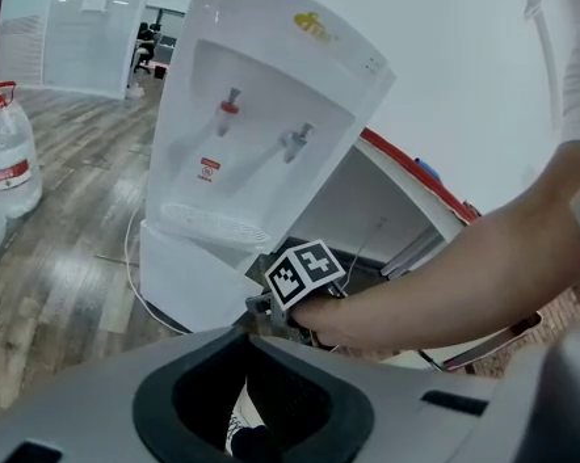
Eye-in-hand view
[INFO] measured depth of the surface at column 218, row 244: 0.380 m.
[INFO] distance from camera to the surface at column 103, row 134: 0.978 m.
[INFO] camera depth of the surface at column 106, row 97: 1.439 m.
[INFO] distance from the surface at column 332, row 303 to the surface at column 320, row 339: 0.063 m.
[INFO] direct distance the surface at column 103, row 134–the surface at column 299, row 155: 1.617 m.
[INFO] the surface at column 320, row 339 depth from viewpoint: 0.269 m.
